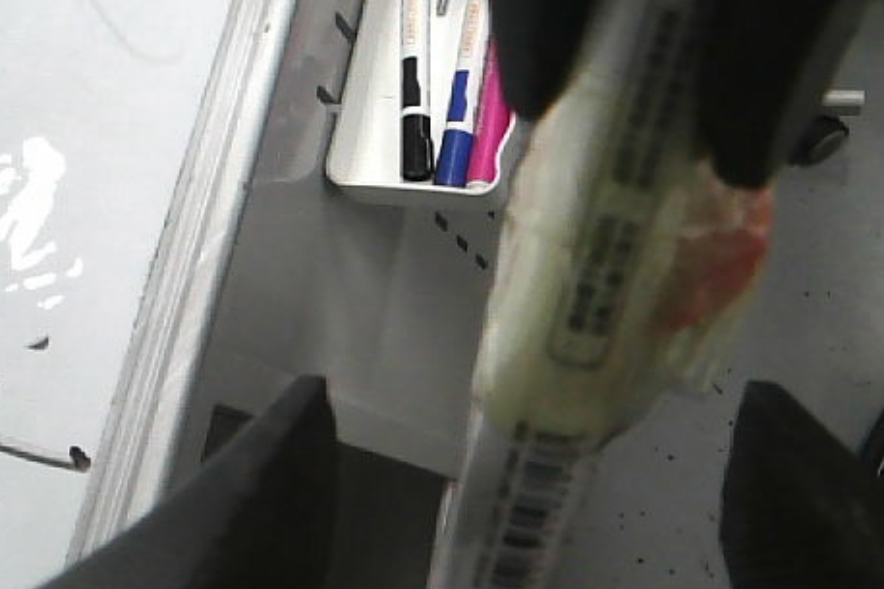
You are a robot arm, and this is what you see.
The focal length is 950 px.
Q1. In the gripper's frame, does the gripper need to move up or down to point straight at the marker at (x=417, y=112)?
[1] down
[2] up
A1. [1] down

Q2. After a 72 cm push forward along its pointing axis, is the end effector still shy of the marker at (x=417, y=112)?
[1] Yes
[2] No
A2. [2] No

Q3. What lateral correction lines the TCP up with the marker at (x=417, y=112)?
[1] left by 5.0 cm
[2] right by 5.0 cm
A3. [1] left by 5.0 cm

